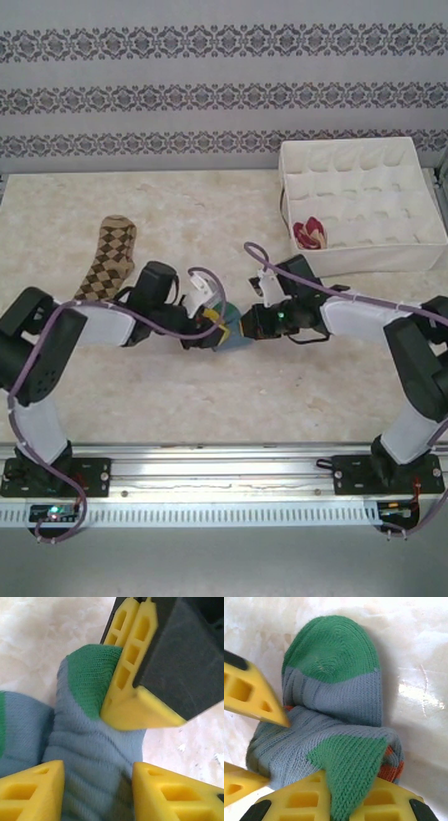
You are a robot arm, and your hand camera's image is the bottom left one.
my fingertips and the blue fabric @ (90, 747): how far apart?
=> About 1.1 centimetres straight-line.
